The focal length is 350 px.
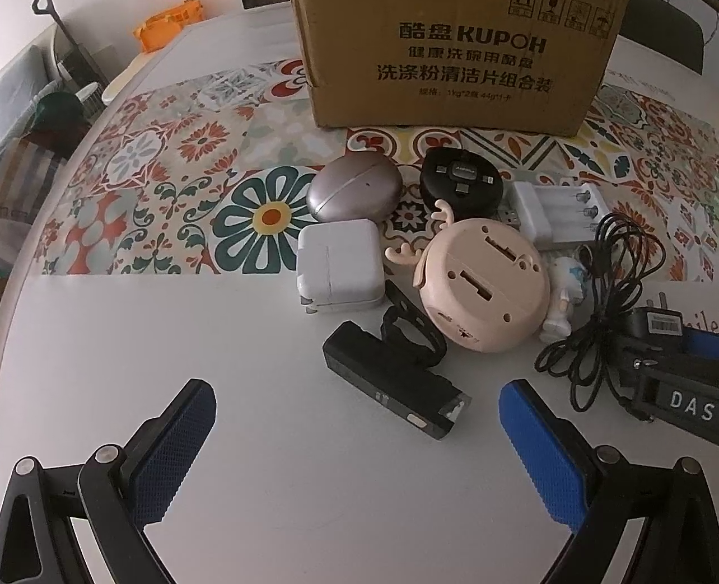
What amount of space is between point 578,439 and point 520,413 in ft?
0.076

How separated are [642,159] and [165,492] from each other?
1.338 feet

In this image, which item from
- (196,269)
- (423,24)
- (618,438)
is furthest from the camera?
(196,269)

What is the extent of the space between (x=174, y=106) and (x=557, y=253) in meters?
0.407

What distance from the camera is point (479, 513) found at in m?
0.139

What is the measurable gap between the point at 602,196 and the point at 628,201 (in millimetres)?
50

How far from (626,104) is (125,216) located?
551mm

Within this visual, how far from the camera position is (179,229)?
22.7 cm

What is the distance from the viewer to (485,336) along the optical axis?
15.0 centimetres

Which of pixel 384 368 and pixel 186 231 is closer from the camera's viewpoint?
pixel 384 368

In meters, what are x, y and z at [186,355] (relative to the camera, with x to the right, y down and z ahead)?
(-0.104, 0.038, 0.186)

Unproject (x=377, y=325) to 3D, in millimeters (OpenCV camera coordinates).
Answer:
(10, 18, 185)

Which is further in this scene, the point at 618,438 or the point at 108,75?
the point at 108,75

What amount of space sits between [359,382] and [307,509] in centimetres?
7.3

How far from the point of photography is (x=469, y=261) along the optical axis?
15.8cm

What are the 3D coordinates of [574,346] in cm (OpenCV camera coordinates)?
(11.6, 3.0, 15.9)

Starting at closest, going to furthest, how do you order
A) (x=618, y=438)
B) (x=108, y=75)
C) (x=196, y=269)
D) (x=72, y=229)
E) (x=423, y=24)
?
(x=618, y=438) < (x=423, y=24) < (x=196, y=269) < (x=72, y=229) < (x=108, y=75)

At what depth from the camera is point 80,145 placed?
311 millimetres

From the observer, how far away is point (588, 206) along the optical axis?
199 millimetres

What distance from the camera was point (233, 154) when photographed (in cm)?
25.8

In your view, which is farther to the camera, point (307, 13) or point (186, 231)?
point (186, 231)

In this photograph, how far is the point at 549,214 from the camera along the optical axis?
0.196 meters

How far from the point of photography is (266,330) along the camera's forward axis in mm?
189
